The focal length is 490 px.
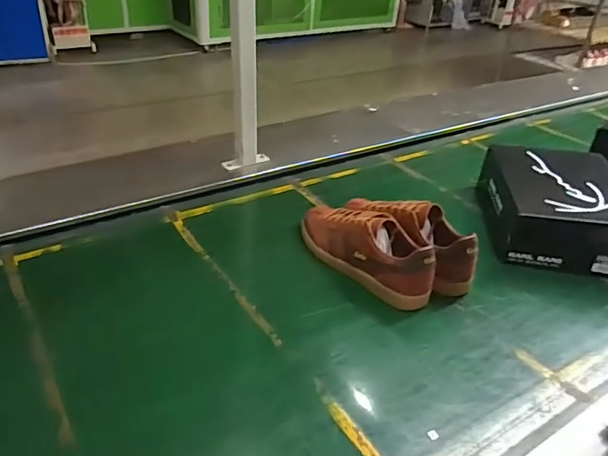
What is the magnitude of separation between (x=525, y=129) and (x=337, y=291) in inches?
41.50

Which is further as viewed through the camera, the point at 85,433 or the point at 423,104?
the point at 423,104

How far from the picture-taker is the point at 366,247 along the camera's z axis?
2.622 feet

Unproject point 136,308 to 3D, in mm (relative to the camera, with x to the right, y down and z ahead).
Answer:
(-248, 119, 703)

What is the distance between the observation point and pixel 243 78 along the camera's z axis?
100.5cm

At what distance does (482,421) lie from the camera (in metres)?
0.628

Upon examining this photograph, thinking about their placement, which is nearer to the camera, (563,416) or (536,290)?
(563,416)

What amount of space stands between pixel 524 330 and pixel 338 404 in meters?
0.345

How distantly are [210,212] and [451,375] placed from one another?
558 millimetres

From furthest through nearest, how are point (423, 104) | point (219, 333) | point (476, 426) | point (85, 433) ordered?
point (423, 104) > point (219, 333) > point (476, 426) > point (85, 433)

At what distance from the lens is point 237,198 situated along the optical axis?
104.9 cm

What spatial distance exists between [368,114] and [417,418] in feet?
3.358

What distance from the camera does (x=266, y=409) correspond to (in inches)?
24.74

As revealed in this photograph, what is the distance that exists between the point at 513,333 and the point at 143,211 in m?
0.717

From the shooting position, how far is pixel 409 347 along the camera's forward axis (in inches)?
28.30

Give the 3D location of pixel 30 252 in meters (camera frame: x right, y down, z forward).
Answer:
(-0.491, 0.045, 0.845)

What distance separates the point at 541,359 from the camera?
0.728 meters

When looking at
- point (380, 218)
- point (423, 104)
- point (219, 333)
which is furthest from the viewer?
point (423, 104)

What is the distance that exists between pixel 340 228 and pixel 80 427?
1.609ft

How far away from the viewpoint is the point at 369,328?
2.451 feet

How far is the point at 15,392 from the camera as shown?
29.28 inches

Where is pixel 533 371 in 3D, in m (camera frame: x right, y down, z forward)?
(0.323, 0.202, 0.707)

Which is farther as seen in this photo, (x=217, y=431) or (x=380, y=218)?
(x=380, y=218)
